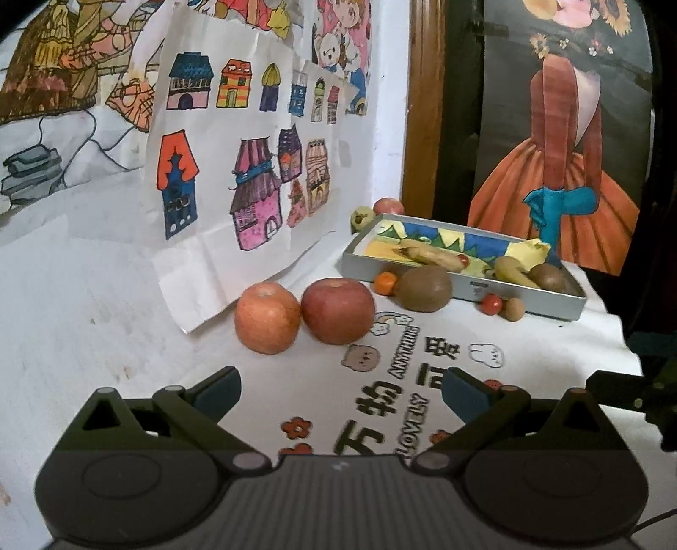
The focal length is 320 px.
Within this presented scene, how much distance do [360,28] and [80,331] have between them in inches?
23.35

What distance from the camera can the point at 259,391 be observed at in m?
0.238

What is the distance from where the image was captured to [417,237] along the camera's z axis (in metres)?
0.588

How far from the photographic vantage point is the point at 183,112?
0.591ft

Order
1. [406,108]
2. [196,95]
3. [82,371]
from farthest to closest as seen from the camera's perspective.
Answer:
[406,108]
[196,95]
[82,371]

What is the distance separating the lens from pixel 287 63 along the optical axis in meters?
0.262

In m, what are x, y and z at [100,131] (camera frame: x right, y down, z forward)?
(-0.143, -0.097, 0.126)

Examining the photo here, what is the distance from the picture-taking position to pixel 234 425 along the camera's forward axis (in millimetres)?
204

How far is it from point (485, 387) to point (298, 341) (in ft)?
0.713

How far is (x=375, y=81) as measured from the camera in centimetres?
54.9

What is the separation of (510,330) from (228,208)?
330 mm

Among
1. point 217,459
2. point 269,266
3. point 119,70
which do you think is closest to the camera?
point 217,459

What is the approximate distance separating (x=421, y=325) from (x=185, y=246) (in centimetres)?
24.7

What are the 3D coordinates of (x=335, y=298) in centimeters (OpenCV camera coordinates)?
(-0.5, 0.3, 27.8)

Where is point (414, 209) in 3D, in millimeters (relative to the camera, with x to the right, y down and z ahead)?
(166, -192, 682)

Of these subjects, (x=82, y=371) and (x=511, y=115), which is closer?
(x=82, y=371)

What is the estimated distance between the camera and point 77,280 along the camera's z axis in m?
0.140

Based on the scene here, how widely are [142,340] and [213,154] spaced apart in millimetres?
157

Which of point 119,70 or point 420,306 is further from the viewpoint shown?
point 420,306

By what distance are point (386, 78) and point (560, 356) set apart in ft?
2.055

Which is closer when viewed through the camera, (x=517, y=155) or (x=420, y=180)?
(x=420, y=180)

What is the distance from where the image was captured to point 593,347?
0.969 ft

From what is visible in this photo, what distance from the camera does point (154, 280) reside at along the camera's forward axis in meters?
0.202
